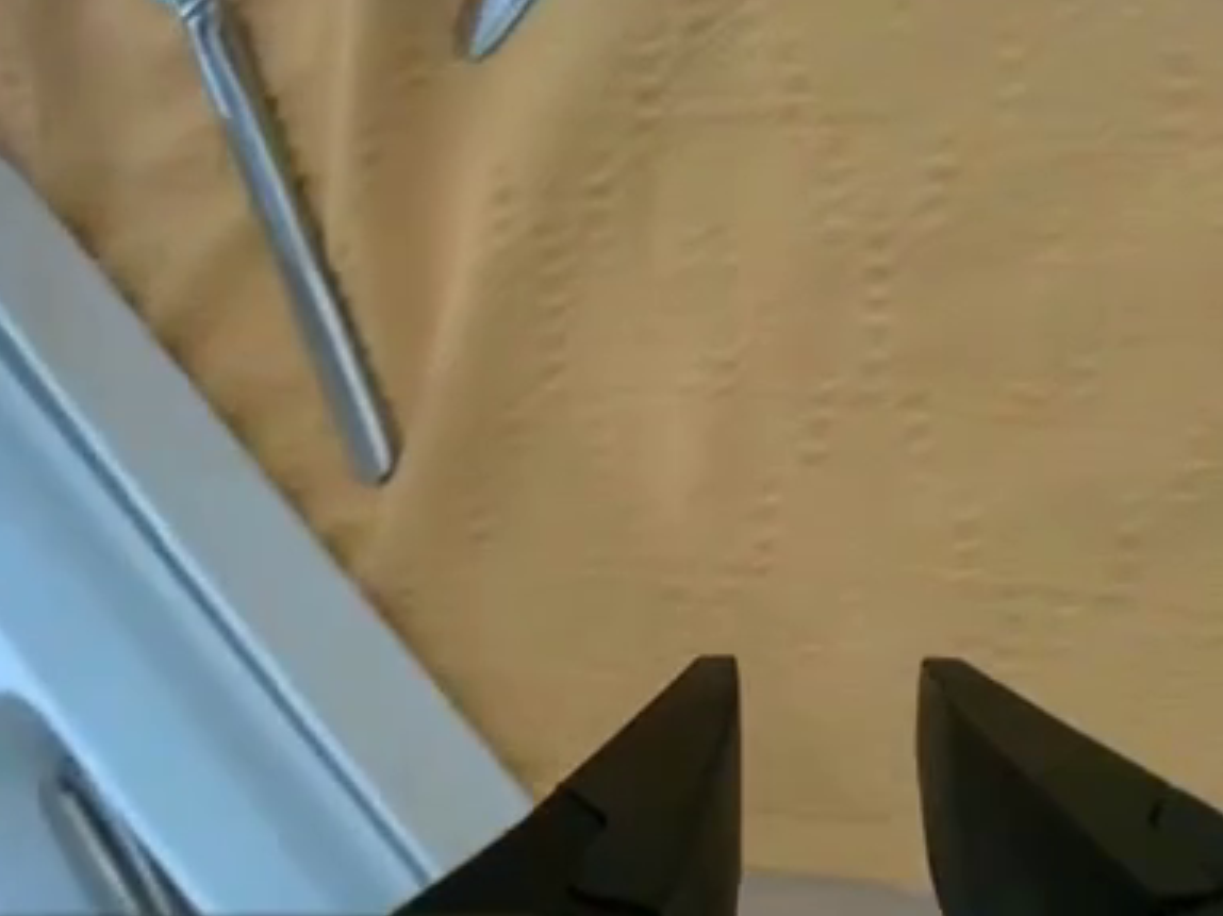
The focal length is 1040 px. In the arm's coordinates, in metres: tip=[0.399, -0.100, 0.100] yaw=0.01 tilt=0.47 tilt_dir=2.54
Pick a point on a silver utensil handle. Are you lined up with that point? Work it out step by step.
Silver utensil handle: at (209, 23)
Going straight down, the gripper lands at: (981, 591)
Gap right in the image ≈ -0.171 m
Gap up in the image ≈ 0.121 m
Image right, in the arm's axes = (cos(yaw), sin(yaw)) = (cos(0.01), sin(0.01)) = (1.000, 0.010)
Image up, in the arm's axes = (-sin(yaw), cos(yaw)) = (-0.010, 1.000)
Move = gap right * image right + gap up * image up = -0.171 * (1.000, 0.010) + 0.121 * (-0.010, 1.000) = (-0.172, 0.119) m
New position = tip + move = (0.399, -0.100) + (-0.172, 0.119) = (0.227, 0.019) m
Distance to move = sqrt((-0.172)^2 + 0.119^2) = 0.209 m
Lined up (within 0.02 m)? 0.209 >= 0.02, so no
